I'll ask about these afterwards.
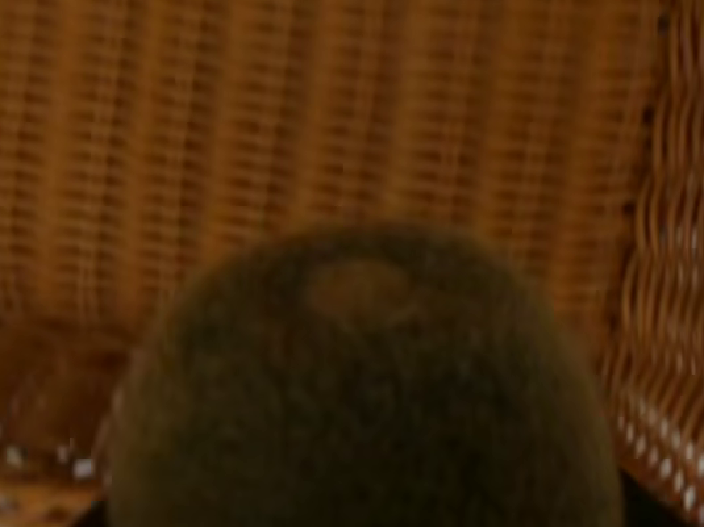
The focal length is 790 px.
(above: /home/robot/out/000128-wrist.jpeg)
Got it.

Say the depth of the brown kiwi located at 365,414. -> ~76 millimeters
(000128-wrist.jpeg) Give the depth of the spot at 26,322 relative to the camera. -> ~249 millimeters
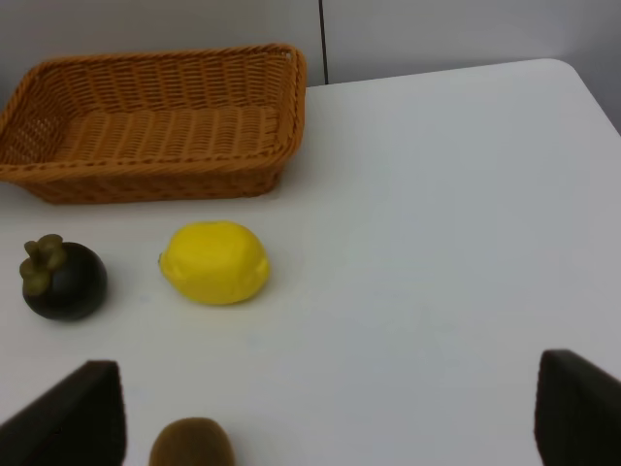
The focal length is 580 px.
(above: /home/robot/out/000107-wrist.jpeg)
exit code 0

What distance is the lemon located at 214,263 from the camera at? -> ~435 millimeters
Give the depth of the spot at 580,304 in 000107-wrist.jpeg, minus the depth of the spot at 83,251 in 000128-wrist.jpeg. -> 196 millimeters
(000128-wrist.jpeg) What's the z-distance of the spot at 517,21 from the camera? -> ~243 millimeters
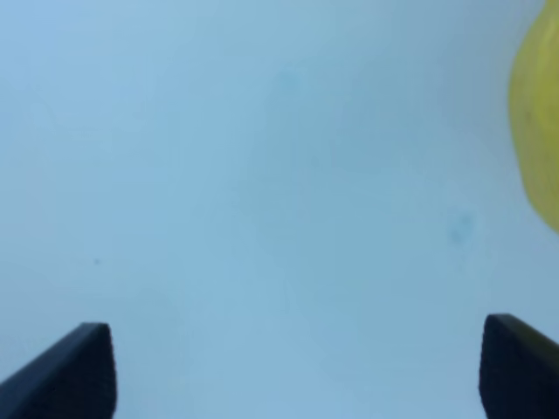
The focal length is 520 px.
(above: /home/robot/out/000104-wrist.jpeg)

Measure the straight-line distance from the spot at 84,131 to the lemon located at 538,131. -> ~181 millimeters
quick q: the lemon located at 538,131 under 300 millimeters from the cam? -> yes
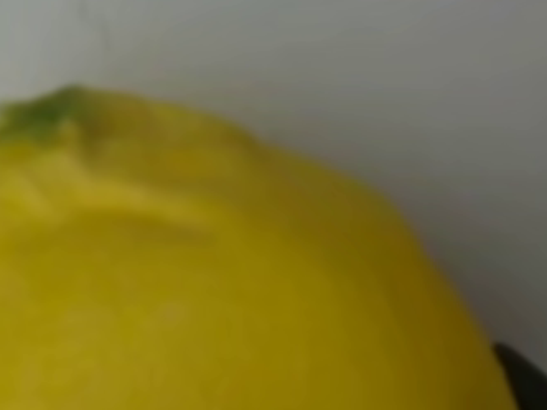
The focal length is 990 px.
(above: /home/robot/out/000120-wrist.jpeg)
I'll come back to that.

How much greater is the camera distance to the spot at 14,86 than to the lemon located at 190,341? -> ~38 millimeters
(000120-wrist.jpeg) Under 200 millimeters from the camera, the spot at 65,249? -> yes
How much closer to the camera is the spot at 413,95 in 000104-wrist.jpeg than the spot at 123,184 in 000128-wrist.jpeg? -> 42 millimeters
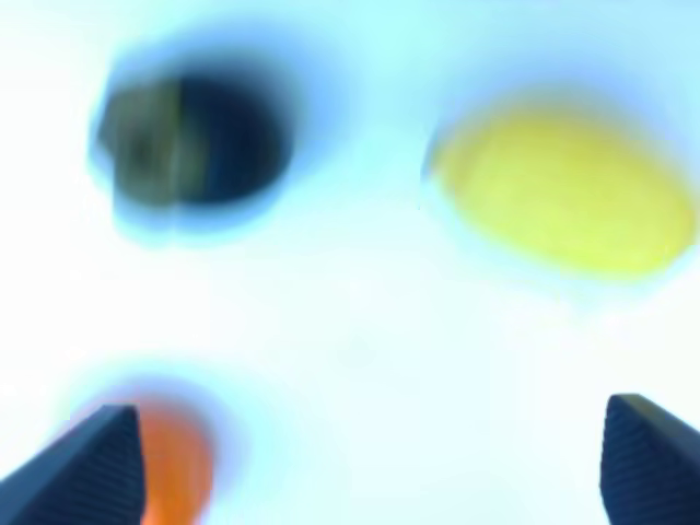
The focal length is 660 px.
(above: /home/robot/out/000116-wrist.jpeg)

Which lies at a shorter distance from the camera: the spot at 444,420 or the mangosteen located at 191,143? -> the mangosteen located at 191,143
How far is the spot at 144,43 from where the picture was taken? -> ~242 millimeters
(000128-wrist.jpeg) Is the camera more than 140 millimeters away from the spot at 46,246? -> yes
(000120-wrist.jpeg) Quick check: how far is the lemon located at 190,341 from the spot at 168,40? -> ~51 millimeters
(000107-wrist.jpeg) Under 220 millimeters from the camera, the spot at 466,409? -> no
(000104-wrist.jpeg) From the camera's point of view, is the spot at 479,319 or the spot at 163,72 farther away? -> the spot at 479,319
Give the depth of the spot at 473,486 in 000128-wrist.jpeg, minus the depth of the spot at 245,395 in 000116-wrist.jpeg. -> -215 millimeters
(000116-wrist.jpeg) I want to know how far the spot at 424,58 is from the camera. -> ~238 millimeters
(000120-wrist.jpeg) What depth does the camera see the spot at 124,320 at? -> ~78 millimeters
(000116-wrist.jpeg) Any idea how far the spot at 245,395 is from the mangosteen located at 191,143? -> ~130 millimeters
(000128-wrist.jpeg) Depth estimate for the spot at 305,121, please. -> ~247 millimeters
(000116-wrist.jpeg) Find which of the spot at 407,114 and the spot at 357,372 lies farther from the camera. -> the spot at 357,372
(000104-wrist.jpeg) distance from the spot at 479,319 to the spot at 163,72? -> ~174 millimeters
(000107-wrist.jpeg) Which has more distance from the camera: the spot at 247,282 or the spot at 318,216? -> the spot at 318,216
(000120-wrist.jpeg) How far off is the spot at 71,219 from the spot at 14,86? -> ~39 millimeters
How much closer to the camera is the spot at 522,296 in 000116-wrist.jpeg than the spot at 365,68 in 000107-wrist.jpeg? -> 416 millimeters
